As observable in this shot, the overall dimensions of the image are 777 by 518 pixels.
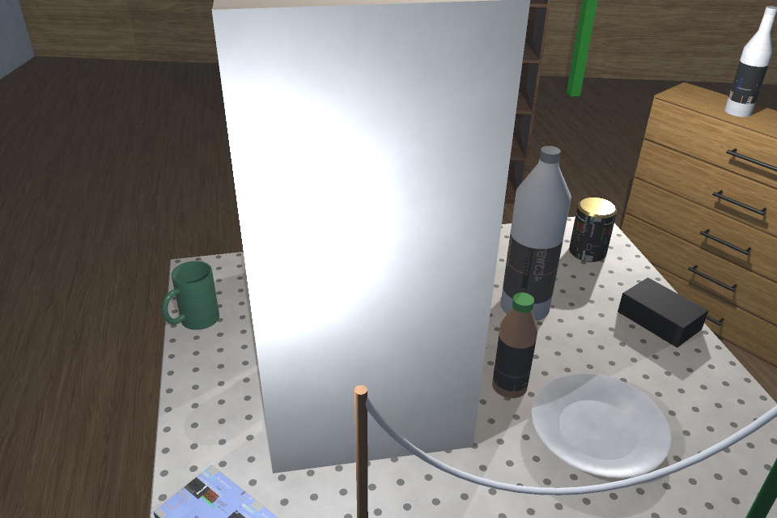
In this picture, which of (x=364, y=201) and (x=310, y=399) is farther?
(x=310, y=399)

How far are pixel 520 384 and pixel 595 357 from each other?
0.567 feet

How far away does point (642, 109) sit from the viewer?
12.519ft

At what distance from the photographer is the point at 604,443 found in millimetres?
983

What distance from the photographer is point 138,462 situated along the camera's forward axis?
182.2 cm

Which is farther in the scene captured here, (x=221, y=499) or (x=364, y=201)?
(x=221, y=499)

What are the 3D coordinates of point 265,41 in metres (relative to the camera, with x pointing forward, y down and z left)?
(0.605, -0.192, 0.108)

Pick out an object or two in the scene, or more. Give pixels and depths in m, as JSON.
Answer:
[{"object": "plate", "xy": [601, 425], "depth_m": 1.012}, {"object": "bottle", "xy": [537, 234], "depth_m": 1.104}]

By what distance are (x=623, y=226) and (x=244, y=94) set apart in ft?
6.563

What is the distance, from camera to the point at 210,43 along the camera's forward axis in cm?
426.2

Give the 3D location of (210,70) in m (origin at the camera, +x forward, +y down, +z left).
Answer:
(4.221, -1.158, 1.099)

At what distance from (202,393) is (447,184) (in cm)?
56.2

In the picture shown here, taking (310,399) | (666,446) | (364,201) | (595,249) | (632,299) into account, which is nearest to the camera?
(364,201)

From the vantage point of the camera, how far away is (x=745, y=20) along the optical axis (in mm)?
3961

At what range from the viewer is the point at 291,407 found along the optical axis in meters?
0.872

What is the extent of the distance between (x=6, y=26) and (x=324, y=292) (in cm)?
422.3

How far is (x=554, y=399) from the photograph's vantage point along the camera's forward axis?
3.419 feet

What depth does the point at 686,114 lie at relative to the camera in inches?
81.16
